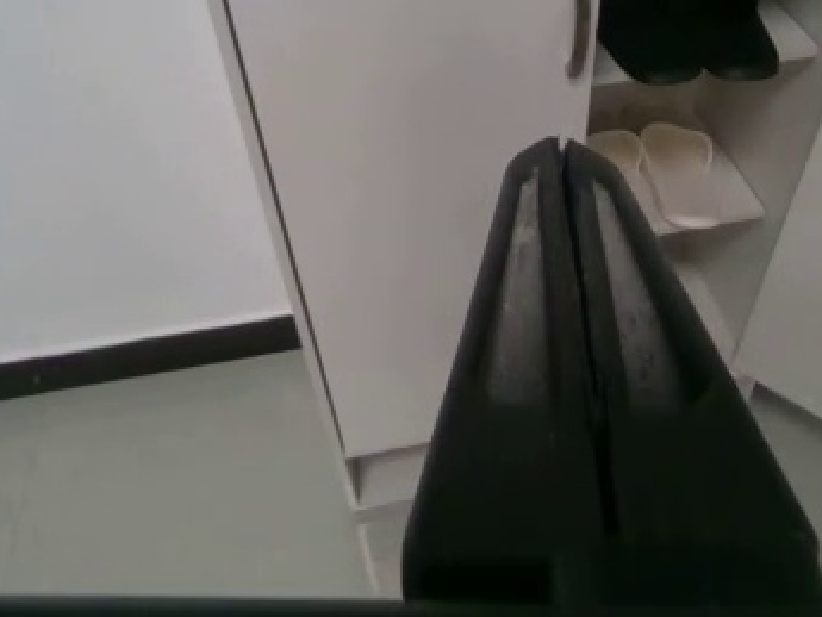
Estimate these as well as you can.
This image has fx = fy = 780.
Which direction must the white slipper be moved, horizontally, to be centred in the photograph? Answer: Left.
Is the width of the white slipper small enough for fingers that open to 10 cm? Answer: Yes.
